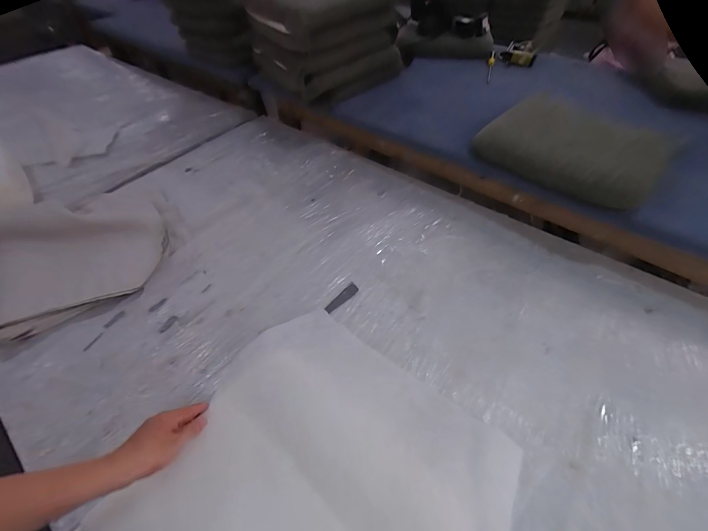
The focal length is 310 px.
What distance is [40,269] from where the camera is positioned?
915 mm

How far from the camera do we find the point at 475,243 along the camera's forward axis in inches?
34.24

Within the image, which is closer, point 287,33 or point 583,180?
point 583,180

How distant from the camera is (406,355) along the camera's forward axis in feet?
2.218

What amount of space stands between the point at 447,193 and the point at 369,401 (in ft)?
2.421

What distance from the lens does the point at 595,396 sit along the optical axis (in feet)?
2.005

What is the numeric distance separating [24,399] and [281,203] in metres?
0.773

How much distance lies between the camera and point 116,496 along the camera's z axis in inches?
19.35

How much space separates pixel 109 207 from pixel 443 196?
1.050 meters

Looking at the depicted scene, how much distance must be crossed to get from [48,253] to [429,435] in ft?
3.793

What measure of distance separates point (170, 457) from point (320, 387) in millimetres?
249

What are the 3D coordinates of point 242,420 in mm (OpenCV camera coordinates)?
(-201, 280, 554)

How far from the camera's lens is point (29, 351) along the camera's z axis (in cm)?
71.6

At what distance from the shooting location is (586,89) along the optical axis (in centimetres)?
113.5

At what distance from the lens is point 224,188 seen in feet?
3.463

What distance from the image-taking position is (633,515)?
494mm

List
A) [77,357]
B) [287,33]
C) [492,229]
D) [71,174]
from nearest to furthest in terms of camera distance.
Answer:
[77,357] < [492,229] < [287,33] < [71,174]

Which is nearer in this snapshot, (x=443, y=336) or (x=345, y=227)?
(x=443, y=336)

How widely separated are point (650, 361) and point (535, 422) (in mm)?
297

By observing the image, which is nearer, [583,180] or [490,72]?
[583,180]

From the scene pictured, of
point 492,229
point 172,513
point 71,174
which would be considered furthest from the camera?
point 71,174

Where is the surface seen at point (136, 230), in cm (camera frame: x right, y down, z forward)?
(-62.0, -10.1, 87.7)

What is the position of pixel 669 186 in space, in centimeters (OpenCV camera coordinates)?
(78.0, -19.5, 76.0)
